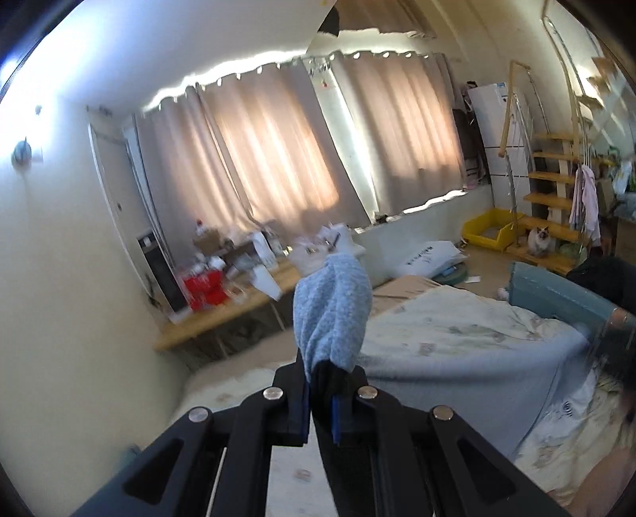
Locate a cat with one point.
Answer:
(539, 241)

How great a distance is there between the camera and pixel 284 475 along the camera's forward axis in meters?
0.534

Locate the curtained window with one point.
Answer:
(278, 151)

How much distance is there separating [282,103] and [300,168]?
0.537 metres

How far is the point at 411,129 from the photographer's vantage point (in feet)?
5.763

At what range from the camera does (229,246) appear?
1429 millimetres

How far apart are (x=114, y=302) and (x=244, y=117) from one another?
1448mm

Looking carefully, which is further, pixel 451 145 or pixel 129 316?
pixel 451 145

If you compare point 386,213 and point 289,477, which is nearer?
point 289,477

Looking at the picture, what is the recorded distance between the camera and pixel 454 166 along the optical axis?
1965 millimetres

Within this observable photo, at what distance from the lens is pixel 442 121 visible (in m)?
1.788

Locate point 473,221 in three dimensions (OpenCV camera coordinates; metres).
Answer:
(1.554, -0.590, 2.096)

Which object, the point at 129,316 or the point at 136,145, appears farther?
the point at 136,145

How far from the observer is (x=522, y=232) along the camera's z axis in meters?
1.638

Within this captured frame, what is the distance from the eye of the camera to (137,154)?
129.2 cm

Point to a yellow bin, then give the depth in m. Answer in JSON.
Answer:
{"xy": [491, 231], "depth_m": 2.100}

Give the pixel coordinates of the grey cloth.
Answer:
(457, 370)

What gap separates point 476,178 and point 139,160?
123.01 inches

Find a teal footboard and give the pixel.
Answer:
(557, 296)

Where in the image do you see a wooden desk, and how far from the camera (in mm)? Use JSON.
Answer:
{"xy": [223, 318], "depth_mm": 1074}

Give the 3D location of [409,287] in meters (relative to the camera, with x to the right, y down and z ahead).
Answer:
(0.440, 0.035, 1.148)

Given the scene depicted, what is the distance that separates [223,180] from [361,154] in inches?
42.03

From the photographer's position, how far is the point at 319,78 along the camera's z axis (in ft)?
4.800
